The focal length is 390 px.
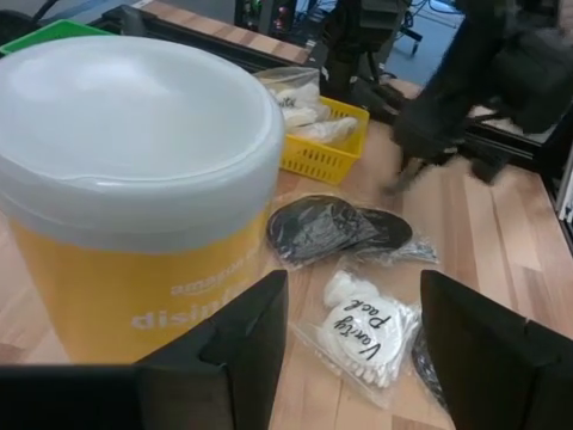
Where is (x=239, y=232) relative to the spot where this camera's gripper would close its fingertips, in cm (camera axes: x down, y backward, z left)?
(-1.3, -4.2, 3.9)

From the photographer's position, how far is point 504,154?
1.923 feet

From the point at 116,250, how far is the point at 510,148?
0.639 meters

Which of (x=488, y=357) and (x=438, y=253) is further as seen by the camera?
(x=438, y=253)

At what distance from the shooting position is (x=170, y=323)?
168mm

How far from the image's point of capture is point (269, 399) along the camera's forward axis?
8.2 centimetres

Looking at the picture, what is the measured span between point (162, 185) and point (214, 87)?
0.061 meters

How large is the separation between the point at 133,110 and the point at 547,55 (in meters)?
0.324

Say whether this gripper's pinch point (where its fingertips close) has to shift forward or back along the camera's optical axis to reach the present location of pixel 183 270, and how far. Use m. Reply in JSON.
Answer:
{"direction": "forward", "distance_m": 0.037}

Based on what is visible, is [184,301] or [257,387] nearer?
[257,387]

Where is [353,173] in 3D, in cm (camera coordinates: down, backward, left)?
(-5.4, -49.8, -8.9)

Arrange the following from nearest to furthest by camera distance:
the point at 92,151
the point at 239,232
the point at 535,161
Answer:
the point at 92,151 < the point at 239,232 < the point at 535,161

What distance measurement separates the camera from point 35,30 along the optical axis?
51.9cm

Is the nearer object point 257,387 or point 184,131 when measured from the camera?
point 257,387

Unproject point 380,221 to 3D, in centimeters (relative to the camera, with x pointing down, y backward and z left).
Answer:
(0.7, -40.2, -10.0)

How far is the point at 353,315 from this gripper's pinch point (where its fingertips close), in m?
0.220

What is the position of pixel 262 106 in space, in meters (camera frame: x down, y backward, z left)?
(-0.044, -0.159, 0.010)

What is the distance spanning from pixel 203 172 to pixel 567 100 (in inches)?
13.03

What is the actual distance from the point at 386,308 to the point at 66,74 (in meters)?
0.277

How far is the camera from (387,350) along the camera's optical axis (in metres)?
0.304

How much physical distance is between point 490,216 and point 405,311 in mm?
236

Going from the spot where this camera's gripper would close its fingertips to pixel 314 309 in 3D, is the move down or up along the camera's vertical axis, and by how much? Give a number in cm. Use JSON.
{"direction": "down", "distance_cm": 6.5}

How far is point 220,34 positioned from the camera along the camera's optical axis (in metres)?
0.714

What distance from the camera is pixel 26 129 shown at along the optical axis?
12.2 cm

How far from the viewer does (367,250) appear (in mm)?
371

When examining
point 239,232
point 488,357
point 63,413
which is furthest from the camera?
point 239,232

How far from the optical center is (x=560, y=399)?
50 millimetres
